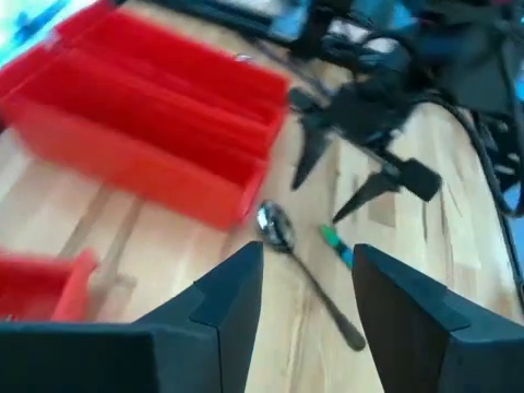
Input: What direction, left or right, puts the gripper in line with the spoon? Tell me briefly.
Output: Should be left.
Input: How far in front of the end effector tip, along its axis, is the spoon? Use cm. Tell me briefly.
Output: Still 30.5 cm.
